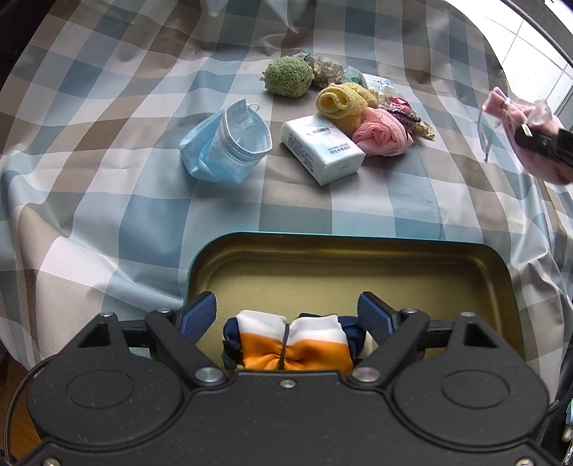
Q: Depth to the yellow rolled cloth at x=344, y=104, please. A rough figure will do.
A: 25 cm
Q: Is it the patterned sachet at x=328, y=70 or the tissue pack at x=322, y=149 that's closer to the camera?
A: the tissue pack
Q: Where along the depth axis is the pink cloth at x=383, y=133, counting from the camera? A rough figure will do.
A: 25 cm
Q: When you look at this picture and think about how far things are from the camera, which would you say is nearer, the checked tablecloth at x=107, y=179 or the spot at pixel x=120, y=52?
A: the checked tablecloth at x=107, y=179
Q: Figure out whether the spot at pixel x=437, y=226 or the blue face mask at x=226, y=143 is nearer the camera.
A: the blue face mask at x=226, y=143
Q: Find the depth of the gold-lined tin tray at x=358, y=269. A rough figure will do.
A: 22 cm
